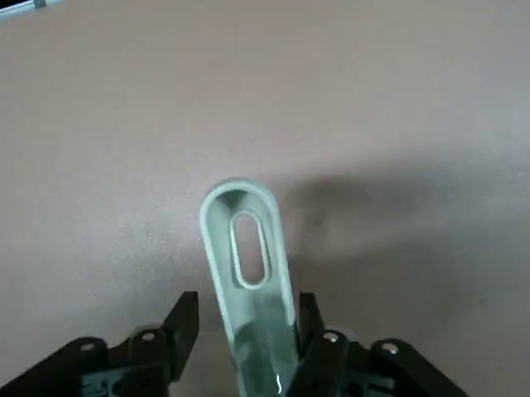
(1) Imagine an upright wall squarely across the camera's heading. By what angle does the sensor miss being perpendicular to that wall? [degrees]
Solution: 5
